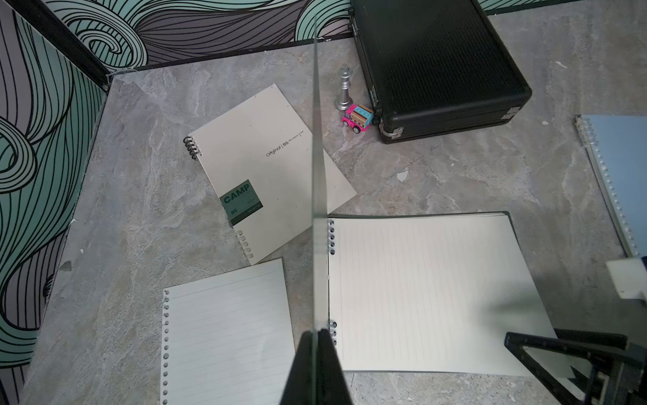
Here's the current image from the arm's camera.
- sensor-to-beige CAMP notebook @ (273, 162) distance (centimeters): 39.8
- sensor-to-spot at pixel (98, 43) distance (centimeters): 48.1
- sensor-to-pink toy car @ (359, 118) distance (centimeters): 38.3
